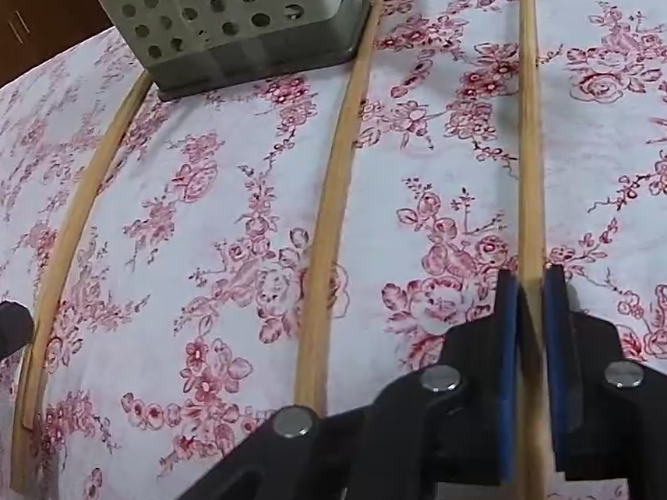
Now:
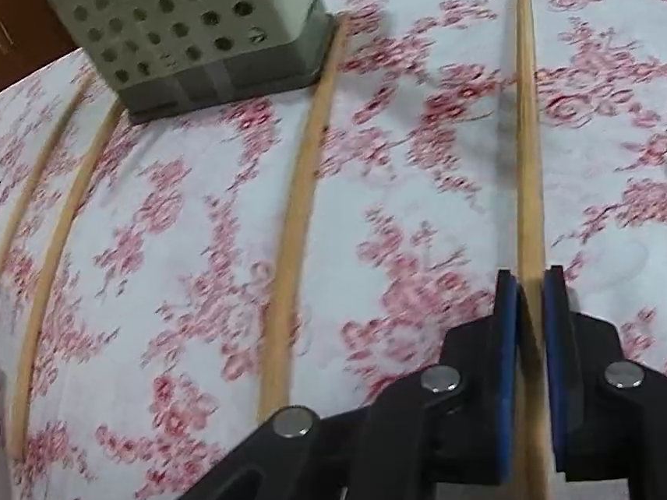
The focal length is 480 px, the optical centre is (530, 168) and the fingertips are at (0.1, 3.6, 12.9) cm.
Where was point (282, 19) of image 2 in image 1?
out of view
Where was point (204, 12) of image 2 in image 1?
out of view
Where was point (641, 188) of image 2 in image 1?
out of view
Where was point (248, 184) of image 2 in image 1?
[284, 155]
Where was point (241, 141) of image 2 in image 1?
[277, 114]
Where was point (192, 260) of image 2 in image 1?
[226, 227]
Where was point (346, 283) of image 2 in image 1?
[385, 246]
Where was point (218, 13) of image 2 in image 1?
out of view
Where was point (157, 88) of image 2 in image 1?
[191, 63]
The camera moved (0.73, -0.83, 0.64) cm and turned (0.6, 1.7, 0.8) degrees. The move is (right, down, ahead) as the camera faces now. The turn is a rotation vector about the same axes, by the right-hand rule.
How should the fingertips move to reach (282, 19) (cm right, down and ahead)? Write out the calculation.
Match in image 1: out of view, so can't triangulate
Estimated depth ~ 17.6 cm
Right of the camera ~ -10.5 cm
Down from the camera ~ -6.3 cm
From the fingertips = (right, down, depth) - fingertips = (-10.5, -6.3, 17.6) - (0.1, 3.6, 12.9) = (-10.6, -9.9, 4.7) cm
Between the fingers? no
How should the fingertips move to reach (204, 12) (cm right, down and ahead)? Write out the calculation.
Match in image 1: out of view, so can't triangulate
Estimated depth ~ 16.1 cm
Right of the camera ~ -13.8 cm
Down from the camera ~ -6.7 cm
From the fingertips = (right, down, depth) - fingertips = (-13.8, -6.7, 16.1) - (0.1, 3.6, 12.9) = (-13.9, -10.3, 3.2) cm
Between the fingers? no
